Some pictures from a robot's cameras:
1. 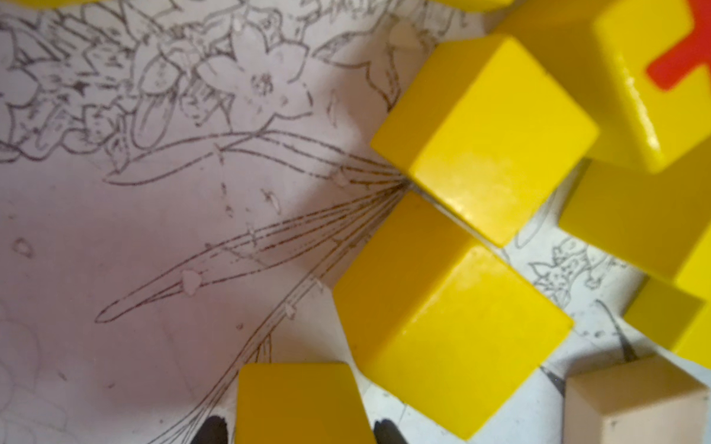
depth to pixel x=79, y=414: 3.7 inches.
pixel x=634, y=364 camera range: 5.0 inches.
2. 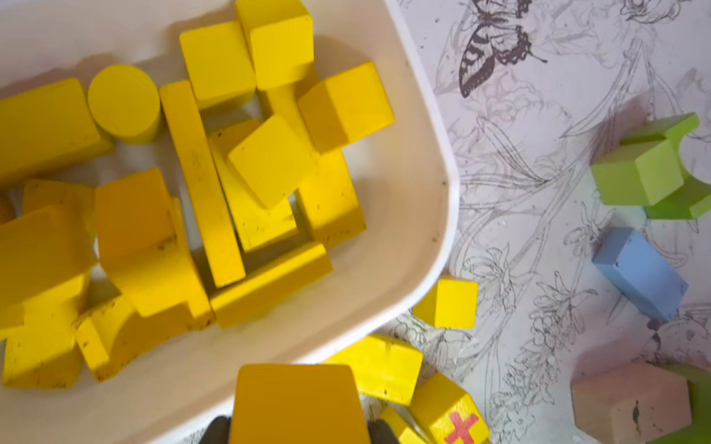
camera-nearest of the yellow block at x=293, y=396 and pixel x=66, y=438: The yellow block at x=293, y=396.
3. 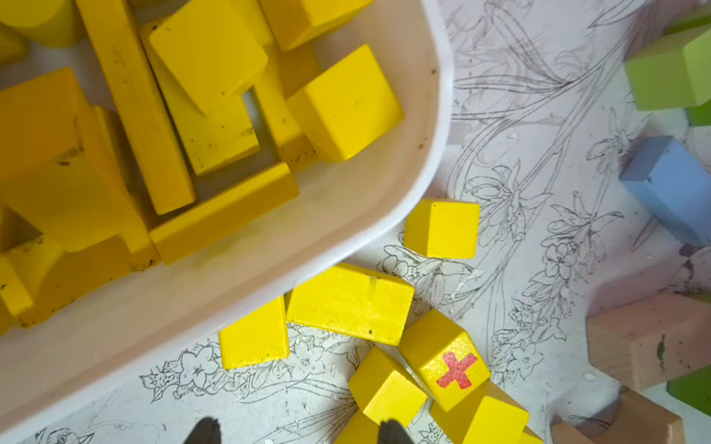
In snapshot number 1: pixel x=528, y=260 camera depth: 4.3 inches.
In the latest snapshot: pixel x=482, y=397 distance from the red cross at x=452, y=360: 1.0 inches.
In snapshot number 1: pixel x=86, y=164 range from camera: 3.0 inches.
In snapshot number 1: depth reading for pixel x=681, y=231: 3.2 inches.
